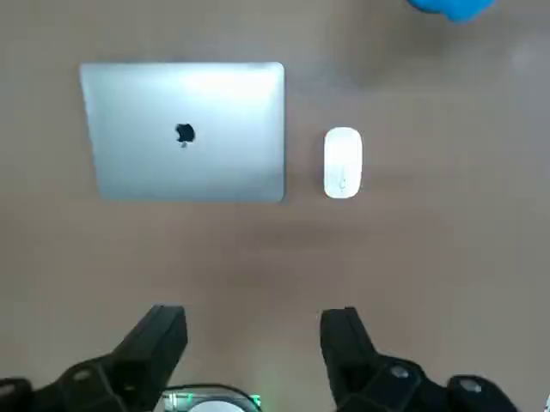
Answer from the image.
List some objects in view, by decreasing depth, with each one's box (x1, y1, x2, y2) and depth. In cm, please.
white computer mouse: [324, 127, 363, 199]; 51.7 cm
silver laptop: [80, 63, 284, 202]; 51.7 cm

